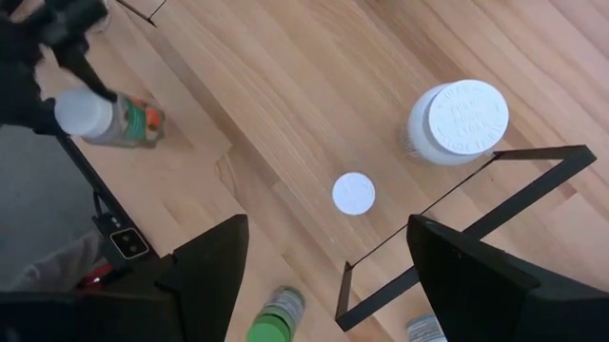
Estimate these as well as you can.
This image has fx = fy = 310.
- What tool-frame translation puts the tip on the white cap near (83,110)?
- 226 mm to the left, 9 mm up, 205 mm forward.
